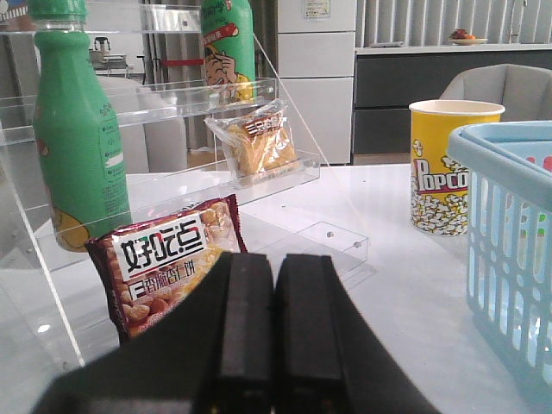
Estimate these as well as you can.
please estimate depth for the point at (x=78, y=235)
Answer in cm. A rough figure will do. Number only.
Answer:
36
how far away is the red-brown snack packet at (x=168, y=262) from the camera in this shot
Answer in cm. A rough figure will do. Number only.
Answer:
36
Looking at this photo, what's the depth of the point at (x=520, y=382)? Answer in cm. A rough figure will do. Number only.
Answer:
35
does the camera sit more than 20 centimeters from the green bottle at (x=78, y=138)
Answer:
yes
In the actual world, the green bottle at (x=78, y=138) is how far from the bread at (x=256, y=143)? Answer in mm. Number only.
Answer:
207
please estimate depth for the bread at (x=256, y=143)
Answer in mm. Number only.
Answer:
495
